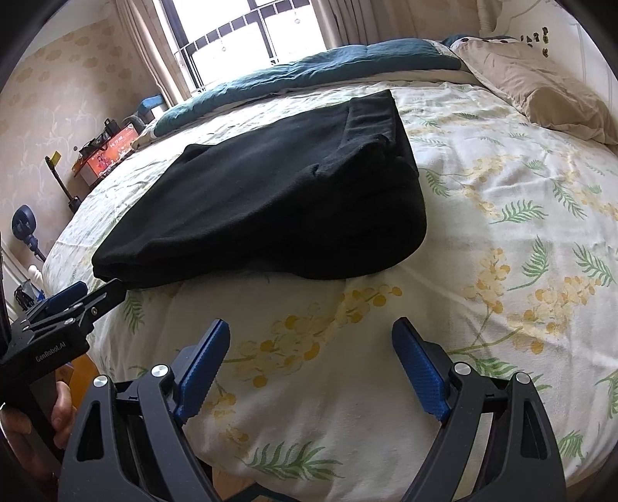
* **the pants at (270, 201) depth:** 0.121 metres.
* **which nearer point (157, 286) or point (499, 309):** Point (499, 309).
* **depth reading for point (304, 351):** 0.128 metres.
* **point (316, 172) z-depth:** 0.117 metres.
